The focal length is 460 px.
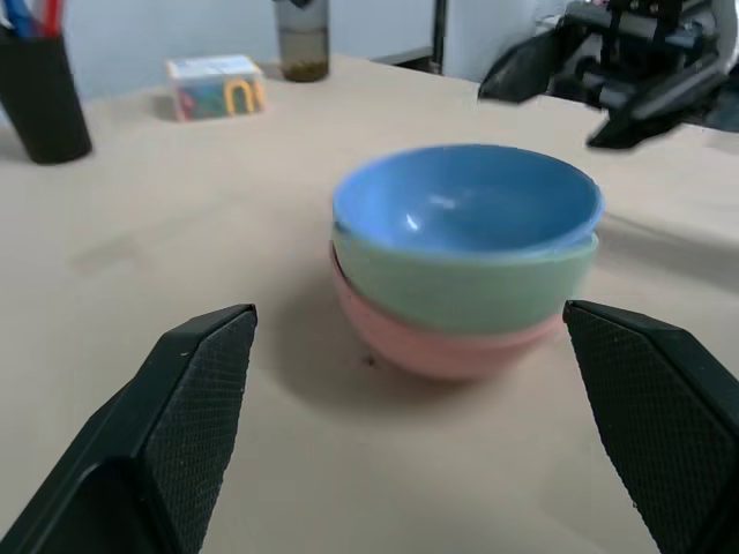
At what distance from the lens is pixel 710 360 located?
0.224 feet

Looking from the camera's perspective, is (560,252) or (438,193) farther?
(438,193)

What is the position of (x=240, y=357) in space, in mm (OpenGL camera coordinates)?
(-27, -16, -93)

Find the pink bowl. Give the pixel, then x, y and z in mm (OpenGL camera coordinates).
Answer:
(433, 349), at (29, -33, -215)

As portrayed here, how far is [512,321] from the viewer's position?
203 millimetres

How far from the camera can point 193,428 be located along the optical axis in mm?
69

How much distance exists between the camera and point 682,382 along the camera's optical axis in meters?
0.065

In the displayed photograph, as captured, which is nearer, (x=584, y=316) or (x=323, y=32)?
(x=584, y=316)

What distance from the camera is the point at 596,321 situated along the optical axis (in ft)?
0.296

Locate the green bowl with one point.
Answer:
(462, 296)

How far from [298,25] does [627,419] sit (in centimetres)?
79.0

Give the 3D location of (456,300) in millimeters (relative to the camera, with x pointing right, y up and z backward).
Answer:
(37, -9, -196)

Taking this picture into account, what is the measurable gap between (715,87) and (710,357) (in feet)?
0.752

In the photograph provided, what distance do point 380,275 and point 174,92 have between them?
0.538 meters

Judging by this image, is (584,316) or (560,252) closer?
(584,316)

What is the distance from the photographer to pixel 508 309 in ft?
0.652

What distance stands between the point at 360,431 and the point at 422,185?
0.506ft

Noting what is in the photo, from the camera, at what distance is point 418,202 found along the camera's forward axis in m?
0.292

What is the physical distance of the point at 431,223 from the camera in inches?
11.50
